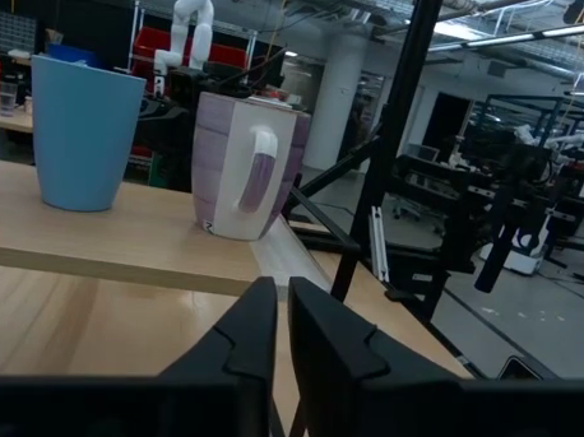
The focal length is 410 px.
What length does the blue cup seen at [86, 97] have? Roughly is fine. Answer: 11 centimetres
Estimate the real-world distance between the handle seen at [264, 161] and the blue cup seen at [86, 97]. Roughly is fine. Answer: 13 centimetres
